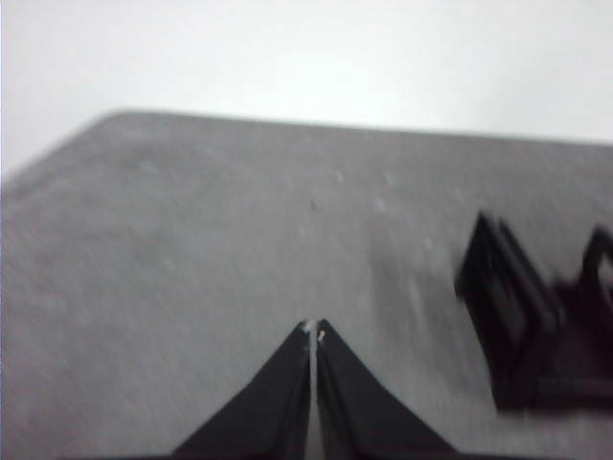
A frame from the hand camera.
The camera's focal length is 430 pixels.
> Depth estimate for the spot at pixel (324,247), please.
416 millimetres
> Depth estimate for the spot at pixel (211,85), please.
690 millimetres
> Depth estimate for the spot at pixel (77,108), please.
720 millimetres
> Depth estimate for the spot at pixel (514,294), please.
265 millimetres
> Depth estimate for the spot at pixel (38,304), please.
334 millimetres
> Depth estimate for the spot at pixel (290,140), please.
651 millimetres
